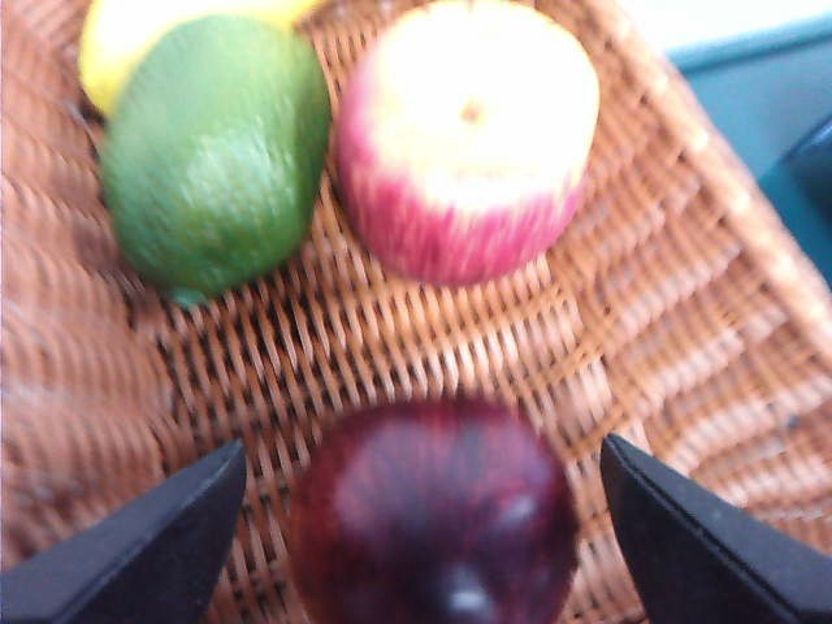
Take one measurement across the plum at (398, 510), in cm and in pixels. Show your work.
True span ≈ 5.9 cm
Endpoints: (291, 510), (575, 510)
Apparent span = 575 - 291 = 284 px
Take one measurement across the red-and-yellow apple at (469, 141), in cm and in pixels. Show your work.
True span ≈ 6.4 cm
Endpoints: (337, 113), (586, 166)
Apparent span = sqrt((586 - 337)^2 + (166 - 113)^2) = 255 px
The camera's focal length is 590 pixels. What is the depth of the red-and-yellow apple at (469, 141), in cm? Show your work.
Distance from the camera = focal length * true span / apparent span = 590 * 6.4 / 255 = 14.8 cm
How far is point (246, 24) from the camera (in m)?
0.156
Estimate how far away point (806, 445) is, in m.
0.149
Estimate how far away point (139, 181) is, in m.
0.146
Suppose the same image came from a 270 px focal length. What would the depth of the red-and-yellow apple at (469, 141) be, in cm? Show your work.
Distance from the camera = focal length * true span / apparent span = 270 * 6.4 / 255 = 6.8 cm
